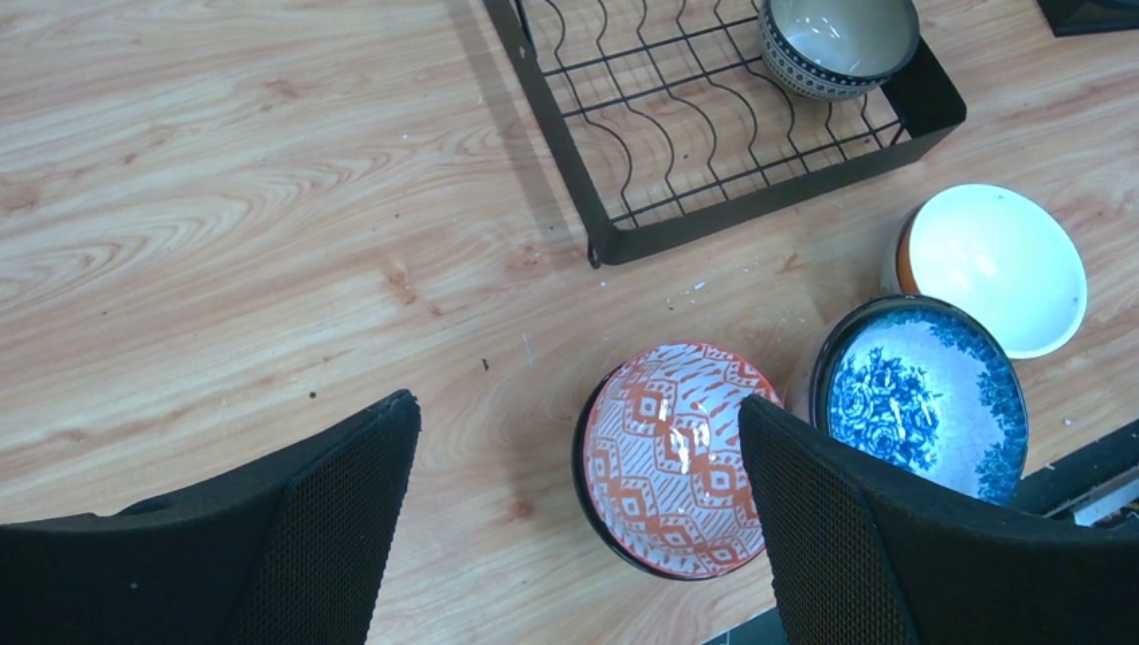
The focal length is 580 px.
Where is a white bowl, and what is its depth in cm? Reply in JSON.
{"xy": [986, 251], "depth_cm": 39.7}
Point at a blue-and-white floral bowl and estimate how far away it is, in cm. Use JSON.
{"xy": [907, 386], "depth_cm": 34.8}
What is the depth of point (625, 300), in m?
0.41
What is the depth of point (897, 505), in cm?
7.7
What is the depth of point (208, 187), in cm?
40.0
